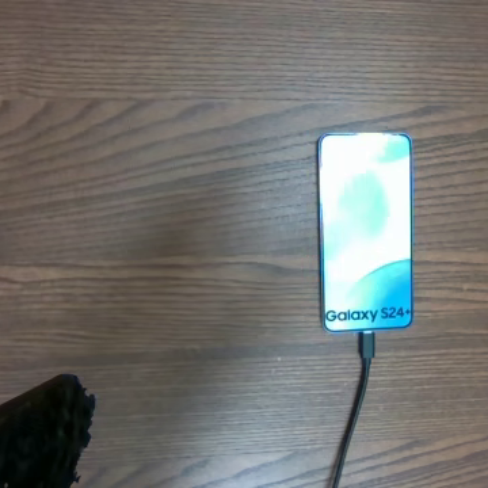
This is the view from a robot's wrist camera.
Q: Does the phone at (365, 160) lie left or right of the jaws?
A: Right.
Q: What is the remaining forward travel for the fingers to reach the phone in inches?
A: 10.6 inches.
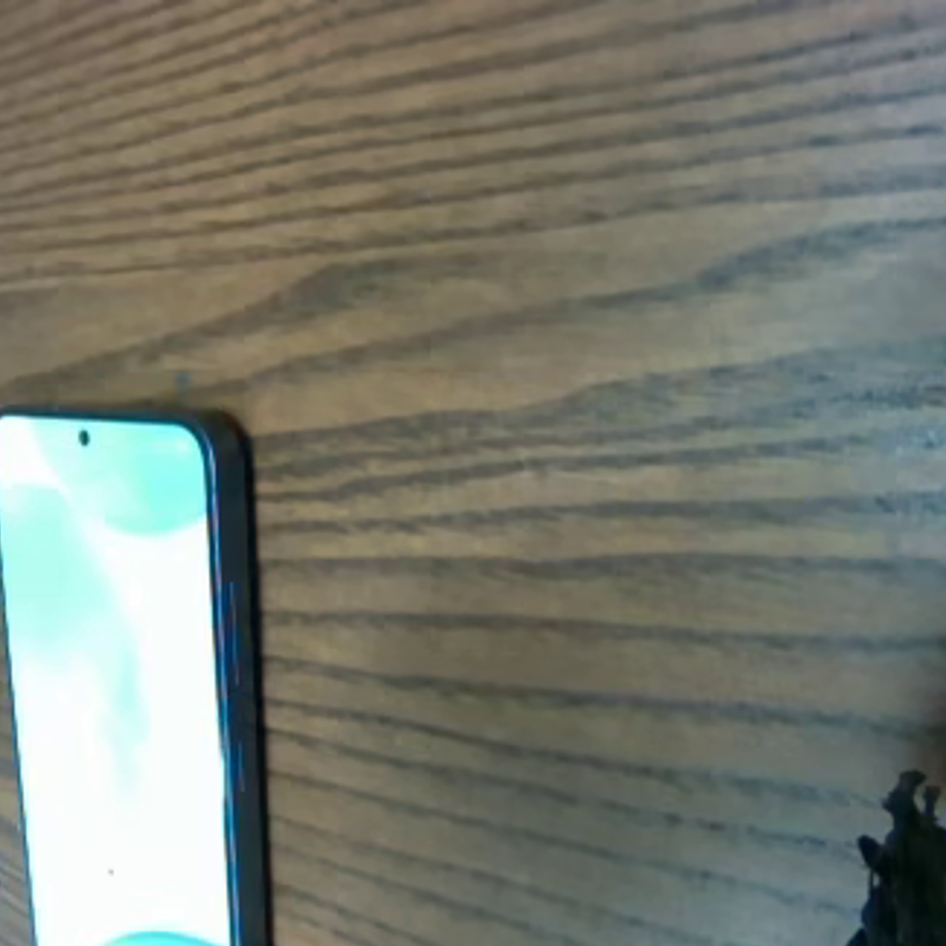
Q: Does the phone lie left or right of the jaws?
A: Left.
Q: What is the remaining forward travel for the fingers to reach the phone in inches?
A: 3.5 inches.
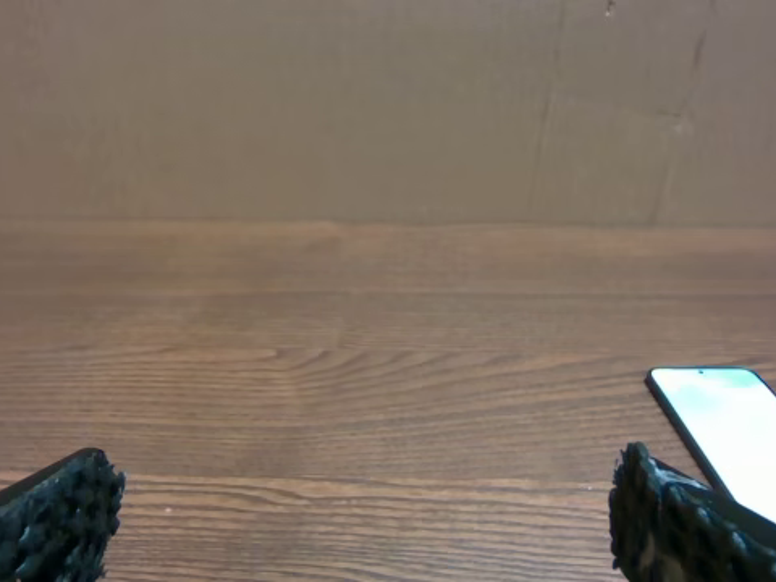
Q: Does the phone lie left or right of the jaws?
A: Right.
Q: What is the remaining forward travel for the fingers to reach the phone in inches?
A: 6.0 inches.
